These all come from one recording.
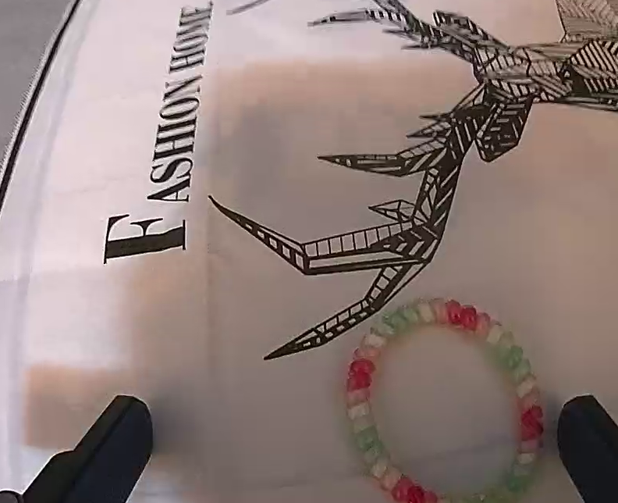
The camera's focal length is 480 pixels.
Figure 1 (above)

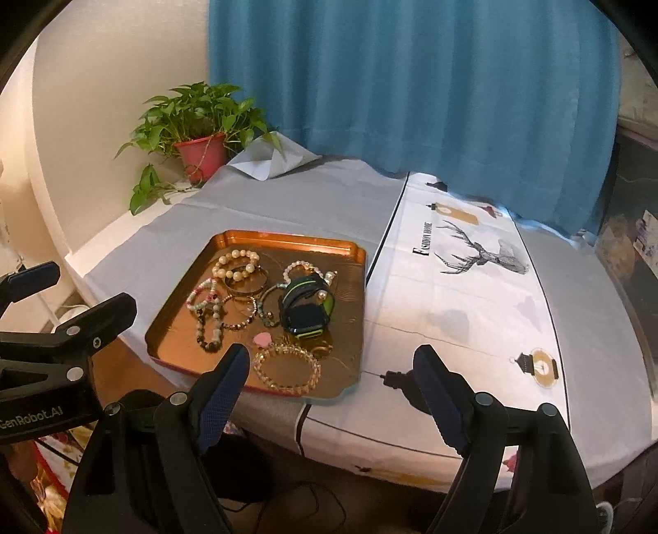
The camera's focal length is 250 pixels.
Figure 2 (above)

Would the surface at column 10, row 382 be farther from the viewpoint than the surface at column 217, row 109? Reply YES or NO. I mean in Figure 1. NO
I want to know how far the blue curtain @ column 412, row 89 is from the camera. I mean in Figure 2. Around 18.9 inches.
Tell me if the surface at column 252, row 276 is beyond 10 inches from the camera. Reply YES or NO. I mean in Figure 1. NO
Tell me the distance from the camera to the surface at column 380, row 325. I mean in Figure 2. That's 11.3 inches.
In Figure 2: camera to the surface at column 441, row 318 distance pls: Its depth is about 11.6 inches.
